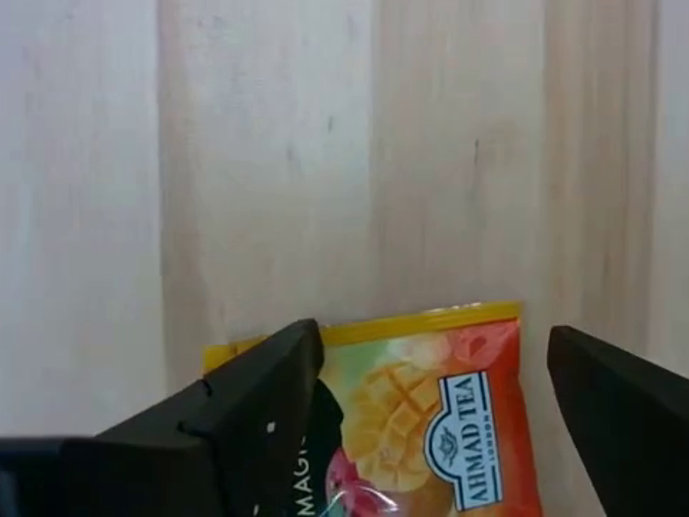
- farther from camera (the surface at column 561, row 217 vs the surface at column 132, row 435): The surface at column 561, row 217.
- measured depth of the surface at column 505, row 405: 0.10 metres.
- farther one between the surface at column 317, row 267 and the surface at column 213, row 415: The surface at column 317, row 267.
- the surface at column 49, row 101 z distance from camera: 0.08 metres.
